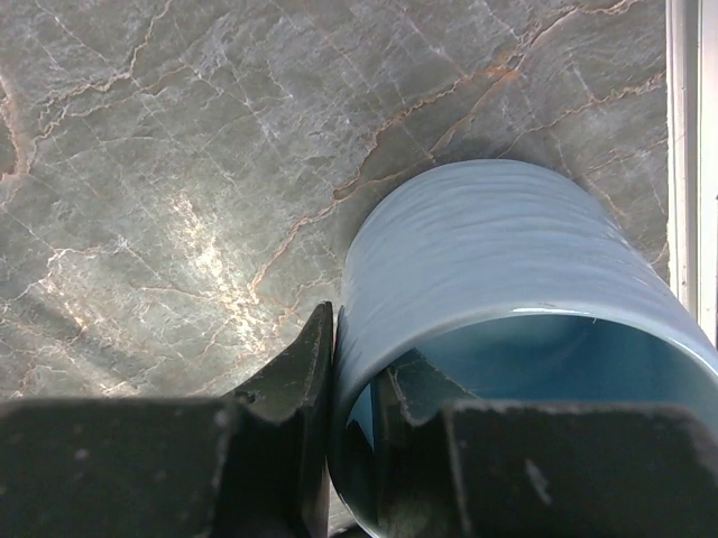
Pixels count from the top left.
**From the camera's point of view, is point (x=568, y=59) or point (x=247, y=259) farther away?**
point (x=247, y=259)

**Who's farther from the camera here, point (x=305, y=334) or point (x=263, y=348)?**
point (x=263, y=348)

**Find the distance between point (x=252, y=48) and the camera. (in cm) Number only.**
13.9

**Estimate the true distance between point (x=337, y=407) and point (x=601, y=312). (in cm) Number only.**
5.8

**What's the length of the vector from point (x=568, y=59) to point (x=263, y=348), in cm? Number only.**
15.9

**How distant is point (x=305, y=334) from point (x=247, y=259), in cm? Number only.**
6.8

